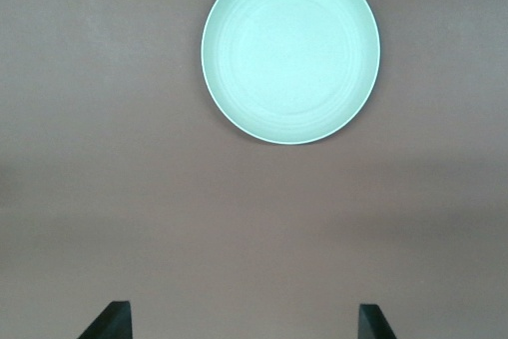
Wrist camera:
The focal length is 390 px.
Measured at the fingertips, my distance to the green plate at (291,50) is four hundred six millimetres.
